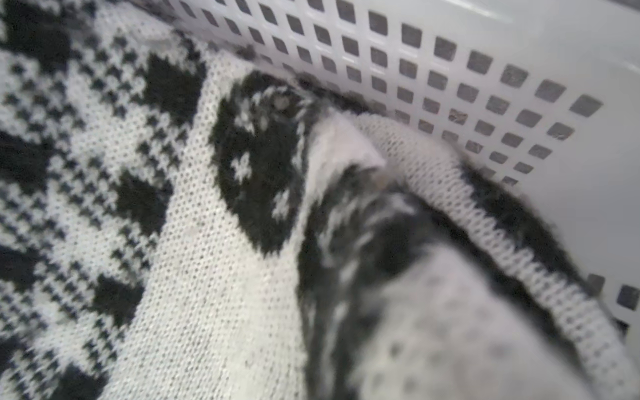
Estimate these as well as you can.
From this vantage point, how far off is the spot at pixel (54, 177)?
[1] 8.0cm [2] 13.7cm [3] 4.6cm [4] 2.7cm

2

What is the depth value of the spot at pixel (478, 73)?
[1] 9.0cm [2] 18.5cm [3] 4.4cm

1

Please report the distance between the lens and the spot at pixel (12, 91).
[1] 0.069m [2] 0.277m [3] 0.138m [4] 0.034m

3

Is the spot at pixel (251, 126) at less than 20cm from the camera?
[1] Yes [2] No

1

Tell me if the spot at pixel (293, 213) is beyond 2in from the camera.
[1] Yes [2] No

1

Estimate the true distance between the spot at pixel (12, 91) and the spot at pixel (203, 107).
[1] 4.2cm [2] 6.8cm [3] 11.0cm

2

